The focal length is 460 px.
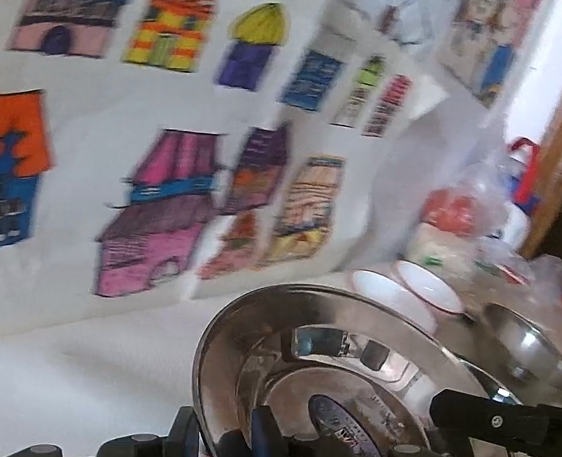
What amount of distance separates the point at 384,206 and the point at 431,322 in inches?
6.22

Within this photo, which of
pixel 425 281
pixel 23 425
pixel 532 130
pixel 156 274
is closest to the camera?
pixel 23 425

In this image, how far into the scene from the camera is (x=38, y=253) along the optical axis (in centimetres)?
21.4

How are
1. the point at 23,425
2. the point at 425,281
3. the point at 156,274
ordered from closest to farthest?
the point at 23,425
the point at 156,274
the point at 425,281

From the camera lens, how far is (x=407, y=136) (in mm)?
456

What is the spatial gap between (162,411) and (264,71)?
199mm

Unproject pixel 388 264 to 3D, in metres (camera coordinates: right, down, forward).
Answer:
(0.133, 0.041, 0.563)

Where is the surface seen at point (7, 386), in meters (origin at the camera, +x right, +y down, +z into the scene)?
(-0.134, 0.074, 0.188)

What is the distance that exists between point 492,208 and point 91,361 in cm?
51.5

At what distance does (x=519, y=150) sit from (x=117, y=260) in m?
0.617

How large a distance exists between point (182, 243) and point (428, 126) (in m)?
0.313

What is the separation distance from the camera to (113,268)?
26.0 centimetres

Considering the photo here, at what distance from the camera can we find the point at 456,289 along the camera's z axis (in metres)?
0.523

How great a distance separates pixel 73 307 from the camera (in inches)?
9.79

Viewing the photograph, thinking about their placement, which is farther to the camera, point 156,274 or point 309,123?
point 309,123

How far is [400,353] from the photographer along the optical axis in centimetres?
23.8

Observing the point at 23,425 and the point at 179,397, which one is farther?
the point at 179,397

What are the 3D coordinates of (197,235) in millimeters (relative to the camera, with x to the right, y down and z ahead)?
(-54, 4, 298)

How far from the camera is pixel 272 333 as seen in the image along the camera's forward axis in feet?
0.696

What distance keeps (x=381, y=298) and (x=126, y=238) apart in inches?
9.68

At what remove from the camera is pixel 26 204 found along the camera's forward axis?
0.642 ft

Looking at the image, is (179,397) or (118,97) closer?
(118,97)

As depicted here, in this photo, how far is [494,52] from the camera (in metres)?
0.500
